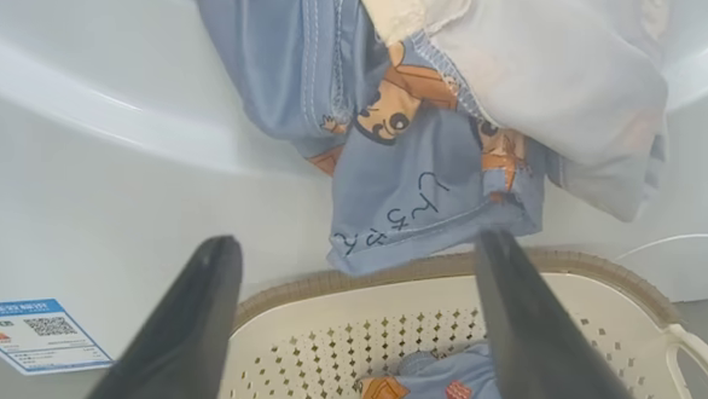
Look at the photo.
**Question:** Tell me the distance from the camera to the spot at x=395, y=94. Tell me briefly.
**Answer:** Estimated at 227 mm.

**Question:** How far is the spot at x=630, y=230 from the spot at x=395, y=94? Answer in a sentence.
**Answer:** I'd say 199 mm.

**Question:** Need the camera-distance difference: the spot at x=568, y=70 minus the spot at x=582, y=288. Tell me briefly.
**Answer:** Estimated -162 mm.

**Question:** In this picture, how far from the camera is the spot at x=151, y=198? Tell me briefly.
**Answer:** Estimated at 323 mm.

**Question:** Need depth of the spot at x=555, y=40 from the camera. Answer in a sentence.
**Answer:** The depth is 208 mm.

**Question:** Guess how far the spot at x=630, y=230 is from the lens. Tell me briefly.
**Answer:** Estimated at 349 mm.

